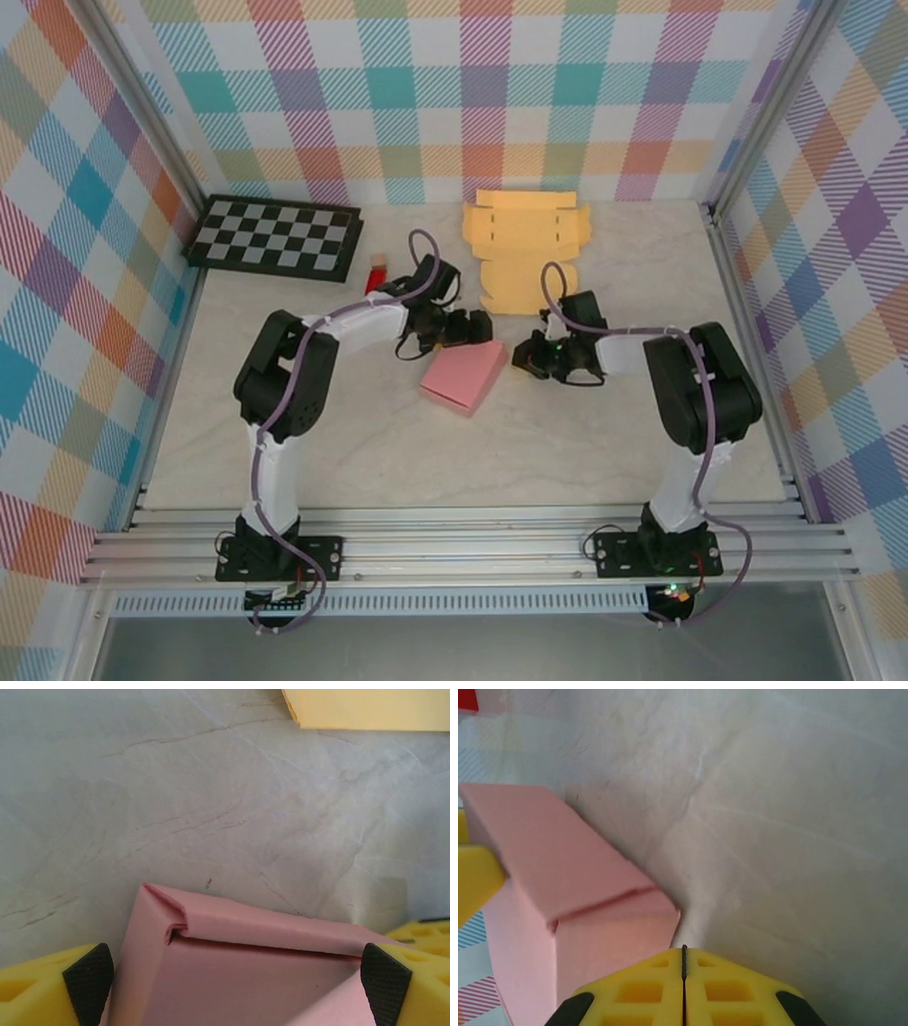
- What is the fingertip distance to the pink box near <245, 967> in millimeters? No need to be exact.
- Roughly 10 millimeters
